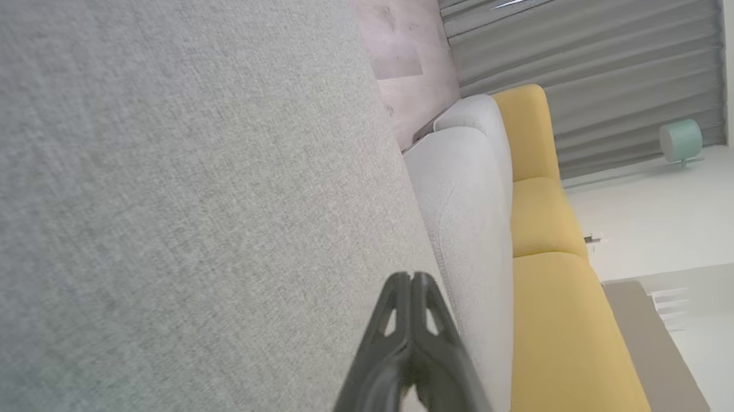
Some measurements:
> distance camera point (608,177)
approx. 312.2 cm
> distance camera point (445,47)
approx. 320.2 cm
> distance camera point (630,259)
approx. 186.6 cm
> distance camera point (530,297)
approx. 134.0 cm
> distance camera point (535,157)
approx. 261.8 cm
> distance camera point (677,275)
approx. 164.4 cm
